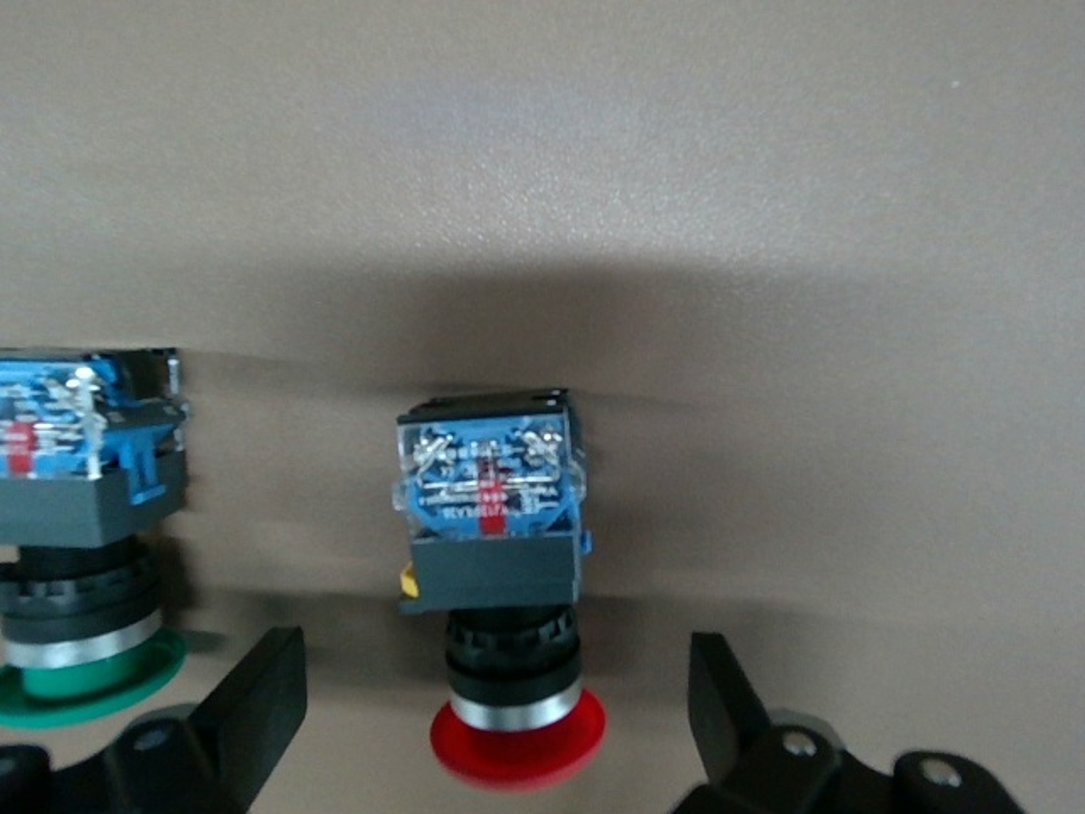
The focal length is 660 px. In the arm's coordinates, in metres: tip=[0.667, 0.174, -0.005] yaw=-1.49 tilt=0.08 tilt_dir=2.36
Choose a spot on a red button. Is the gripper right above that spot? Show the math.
Red button: pixel (497, 584)
Where the gripper would land: (503, 648)
Error right in the picture ≈ 0.003 m
Error up in the picture ≈ 0.031 m
Picture right, in the arm's axes = (cos(yaw), sin(yaw)) = (cos(-1.49), sin(-1.49)) = (0.081, -0.997)
Picture up, in the arm's axes = (-sin(yaw), cos(yaw)) = (0.997, 0.081)
Move = error right * picture right + error up * picture up = 0.003 * (0.081, -0.997) + 0.031 * (0.997, 0.081) = (0.031, 0.000) m
Target = tip + move = (0.667, 0.174) + (0.031, 0.000) = (0.698, 0.174) m
Distance to move = sqrt(0.031^2 + 0.000^2) = 0.031 m
Lined up (within 0.02 m)? 0.031 >= 0.02, so no
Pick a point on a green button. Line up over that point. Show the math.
Green button: pixel (77, 558)
Where the gripper would land: (503, 648)
Error right in the picture ≈ -0.086 m
Error up in the picture ≈ 0.034 m
Picture right, in the arm's axes = (cos(yaw), sin(yaw)) = (cos(-1.49), sin(-1.49)) = (0.081, -0.997)
Picture up, in the arm's axes = (-sin(yaw), cos(yaw)) = (0.997, 0.081)
Move = error right * picture right + error up * picture up = -0.086 * (0.081, -0.997) + 0.034 * (0.997, 0.081) = (0.027, 0.088) m
Target = tip + move = (0.667, 0.174) + (0.027, 0.088) = (0.694, 0.262) m
Distance to move = sqrt(0.027^2 + 0.088^2) = 0.092 m
Already lined up (within 0.02 m)? 0.092 >= 0.02, so no
